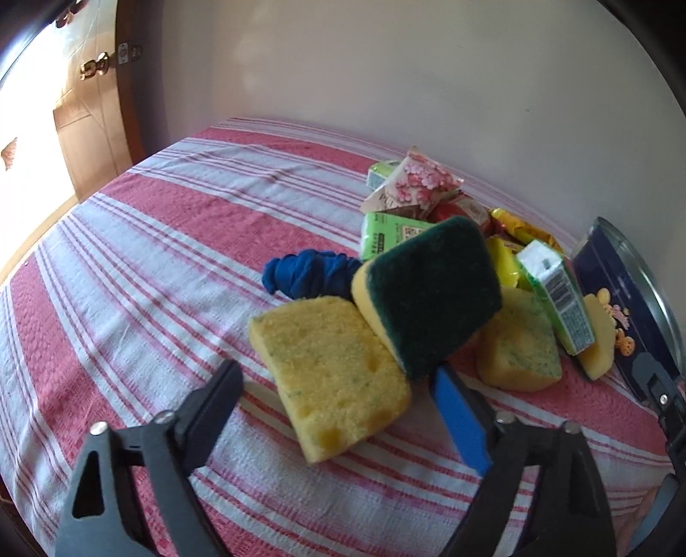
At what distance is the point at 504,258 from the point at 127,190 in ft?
1.269

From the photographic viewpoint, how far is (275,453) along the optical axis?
96mm

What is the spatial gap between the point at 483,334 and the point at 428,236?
0.222 feet

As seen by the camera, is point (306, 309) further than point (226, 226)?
No

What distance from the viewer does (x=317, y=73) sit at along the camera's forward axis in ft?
1.001

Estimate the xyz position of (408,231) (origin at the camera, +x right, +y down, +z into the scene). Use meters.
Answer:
(0.045, -0.039, 0.157)

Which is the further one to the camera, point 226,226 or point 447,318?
point 226,226

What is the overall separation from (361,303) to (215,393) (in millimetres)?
69

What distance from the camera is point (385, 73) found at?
0.890 feet

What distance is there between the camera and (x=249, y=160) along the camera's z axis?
0.846 feet

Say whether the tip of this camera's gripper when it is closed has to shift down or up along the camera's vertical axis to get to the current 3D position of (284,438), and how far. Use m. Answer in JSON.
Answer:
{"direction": "down", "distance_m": 0.029}

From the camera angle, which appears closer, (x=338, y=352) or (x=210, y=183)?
(x=338, y=352)

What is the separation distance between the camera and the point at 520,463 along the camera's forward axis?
0.154 feet

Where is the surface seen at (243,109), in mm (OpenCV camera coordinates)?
(-180, -356, 393)

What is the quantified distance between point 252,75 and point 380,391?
52.1 centimetres

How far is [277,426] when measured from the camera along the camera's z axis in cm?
10.4

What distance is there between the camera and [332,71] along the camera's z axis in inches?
11.62

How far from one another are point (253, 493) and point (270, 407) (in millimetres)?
42

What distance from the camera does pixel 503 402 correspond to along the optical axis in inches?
4.71

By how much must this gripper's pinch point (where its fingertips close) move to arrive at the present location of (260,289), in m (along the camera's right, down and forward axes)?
(-0.044, -0.037, 0.019)

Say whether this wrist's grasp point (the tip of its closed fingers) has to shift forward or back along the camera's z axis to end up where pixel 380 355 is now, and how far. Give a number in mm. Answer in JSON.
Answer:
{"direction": "back", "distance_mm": 24}

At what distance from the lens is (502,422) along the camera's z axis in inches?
2.56

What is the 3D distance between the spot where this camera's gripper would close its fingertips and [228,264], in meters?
0.092

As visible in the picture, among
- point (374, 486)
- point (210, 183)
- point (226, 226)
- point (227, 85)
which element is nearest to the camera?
point (374, 486)

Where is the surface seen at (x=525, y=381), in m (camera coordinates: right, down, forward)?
(0.105, 0.049, 0.113)

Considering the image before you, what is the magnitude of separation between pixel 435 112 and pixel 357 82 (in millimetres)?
124

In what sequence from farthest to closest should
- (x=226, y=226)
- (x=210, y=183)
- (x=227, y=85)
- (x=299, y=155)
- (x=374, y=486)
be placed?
1. (x=227, y=85)
2. (x=299, y=155)
3. (x=210, y=183)
4. (x=226, y=226)
5. (x=374, y=486)
